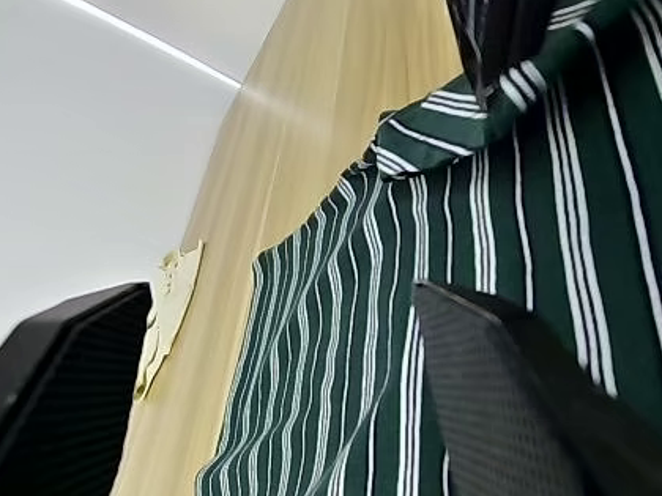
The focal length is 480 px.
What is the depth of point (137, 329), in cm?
9.2
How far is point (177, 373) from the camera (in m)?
0.55
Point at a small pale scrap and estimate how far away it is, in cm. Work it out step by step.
Position in the image: (169, 303)
Endpoints: (150, 391), (181, 251)
Span in the image = √((181 - 150)² + (391 - 251)²) = 143 px
Actual span ≈ 22.2 cm
Distance = focal length · actual span / span in the image = 480 · 22.2 / 143 = 74.5 cm
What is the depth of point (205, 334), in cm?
51.4
